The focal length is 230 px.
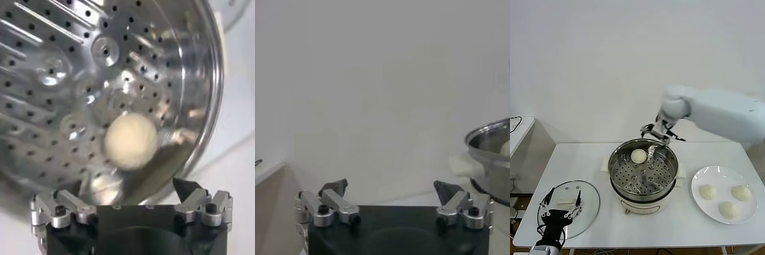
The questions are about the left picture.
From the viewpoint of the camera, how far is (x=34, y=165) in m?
0.286

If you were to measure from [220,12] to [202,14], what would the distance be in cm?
31.3

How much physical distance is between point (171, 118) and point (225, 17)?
13.04 inches

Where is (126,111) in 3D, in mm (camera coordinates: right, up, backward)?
(-2, 22, -319)

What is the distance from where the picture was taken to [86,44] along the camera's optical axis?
0.276 metres

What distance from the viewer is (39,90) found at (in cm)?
26.8

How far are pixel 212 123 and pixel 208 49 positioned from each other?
0.294ft

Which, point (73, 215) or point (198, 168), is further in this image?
point (198, 168)

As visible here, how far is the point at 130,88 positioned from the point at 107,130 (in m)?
0.065

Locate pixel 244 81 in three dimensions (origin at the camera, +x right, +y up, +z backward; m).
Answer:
(0.291, 0.115, -0.582)

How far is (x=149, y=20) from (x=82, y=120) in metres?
0.157

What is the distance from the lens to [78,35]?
0.270 metres

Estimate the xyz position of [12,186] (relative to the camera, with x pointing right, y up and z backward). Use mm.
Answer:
(-134, -69, -259)

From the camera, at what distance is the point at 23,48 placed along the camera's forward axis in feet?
0.819

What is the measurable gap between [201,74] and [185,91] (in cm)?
3.8

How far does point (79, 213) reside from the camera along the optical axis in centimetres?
14.7

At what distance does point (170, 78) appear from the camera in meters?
0.330

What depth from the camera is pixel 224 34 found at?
53.1 cm

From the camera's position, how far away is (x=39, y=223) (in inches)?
6.25

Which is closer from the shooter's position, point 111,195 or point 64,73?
point 64,73

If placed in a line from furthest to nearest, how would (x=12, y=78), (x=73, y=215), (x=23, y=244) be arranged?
1. (x=23, y=244)
2. (x=12, y=78)
3. (x=73, y=215)

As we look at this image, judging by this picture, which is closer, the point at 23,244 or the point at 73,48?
the point at 73,48

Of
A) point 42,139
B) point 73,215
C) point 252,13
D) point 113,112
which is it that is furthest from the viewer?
point 252,13
